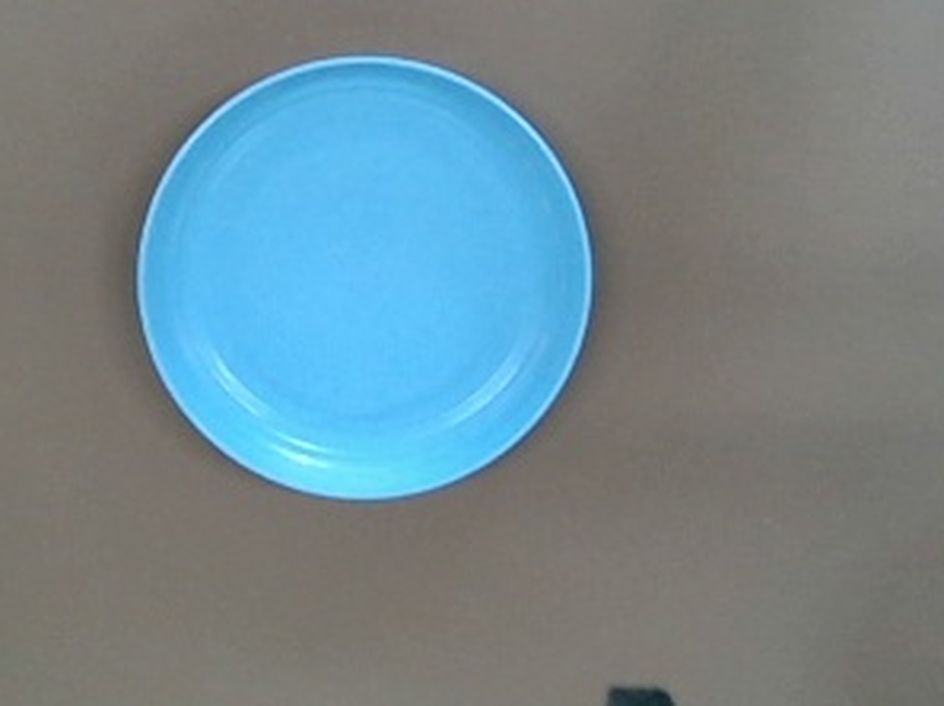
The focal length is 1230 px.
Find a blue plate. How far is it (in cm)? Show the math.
Position in the image: (367, 233)
Opposite edges: (141, 278), (589, 278)
Span in pixels = 589 - 141 = 448 px
Physical span ≈ 19.7 cm
Depth = focal length * physical span / span in pixels = 1230 * 19.7 / 448 = 54.1 cm
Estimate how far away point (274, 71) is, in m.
0.543
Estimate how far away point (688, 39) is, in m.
0.537
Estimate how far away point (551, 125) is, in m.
0.545
